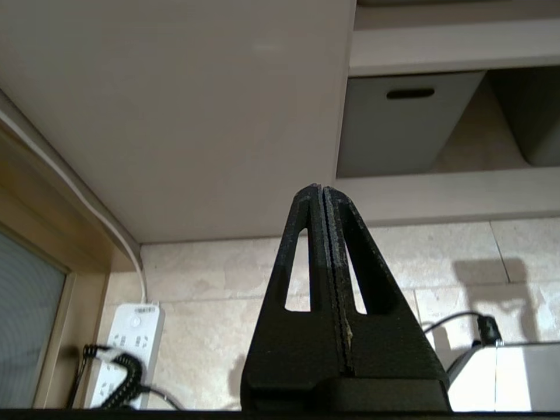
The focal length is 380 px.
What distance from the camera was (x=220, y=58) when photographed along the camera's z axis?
0.43 metres

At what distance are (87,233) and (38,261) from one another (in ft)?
0.29

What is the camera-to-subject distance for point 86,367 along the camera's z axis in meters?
0.73

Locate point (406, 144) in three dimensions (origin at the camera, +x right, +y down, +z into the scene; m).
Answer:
(0.257, -0.133, 0.772)

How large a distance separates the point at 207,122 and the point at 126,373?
1.602ft

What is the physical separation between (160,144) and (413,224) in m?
0.58

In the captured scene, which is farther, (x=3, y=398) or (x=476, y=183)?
(x=476, y=183)

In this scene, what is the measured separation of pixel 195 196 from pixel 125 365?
0.34 metres

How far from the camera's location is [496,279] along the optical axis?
792 mm

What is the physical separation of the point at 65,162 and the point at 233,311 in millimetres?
419

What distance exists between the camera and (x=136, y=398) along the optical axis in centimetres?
69.5

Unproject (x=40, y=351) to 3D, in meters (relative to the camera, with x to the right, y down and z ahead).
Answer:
(-0.411, 0.243, 0.657)

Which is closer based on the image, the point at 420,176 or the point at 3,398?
the point at 3,398

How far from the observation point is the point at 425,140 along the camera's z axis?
2.503 feet

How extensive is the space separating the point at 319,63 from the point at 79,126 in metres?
0.33

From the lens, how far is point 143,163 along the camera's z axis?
596 mm

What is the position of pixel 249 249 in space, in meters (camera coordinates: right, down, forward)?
(-0.067, 0.087, 0.854)

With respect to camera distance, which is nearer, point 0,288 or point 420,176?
point 0,288

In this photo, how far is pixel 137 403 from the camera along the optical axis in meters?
0.70

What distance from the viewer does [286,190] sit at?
684 mm

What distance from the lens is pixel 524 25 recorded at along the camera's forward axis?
49.4 centimetres
